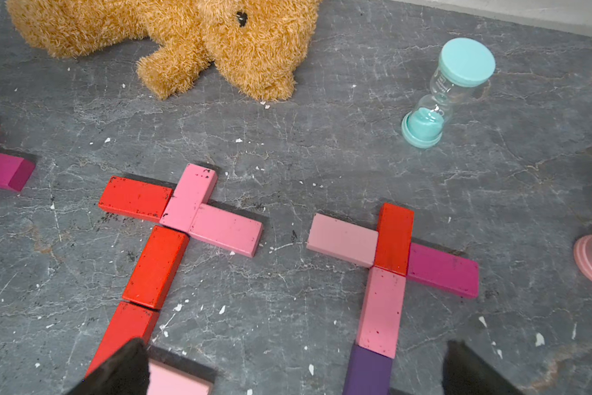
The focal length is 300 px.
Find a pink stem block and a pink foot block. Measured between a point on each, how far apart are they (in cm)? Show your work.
Pink stem block: pixel (222, 228), depth: about 26.6 cm
Pink foot block: pixel (340, 239), depth: about 26.5 cm
Offset in the image plane: about 10.5 cm
Depth offset = 26.6 - 26.5 = 0.1 cm
Distance = sqrt(offset in the image plane^2 + depth offset^2) = sqrt(10.5^2 + 0.1^2) = 10.5 cm
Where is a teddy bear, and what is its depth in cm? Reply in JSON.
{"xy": [225, 1], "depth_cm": 26.9}
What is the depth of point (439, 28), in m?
0.400
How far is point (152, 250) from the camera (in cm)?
25.6
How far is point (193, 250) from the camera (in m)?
0.271
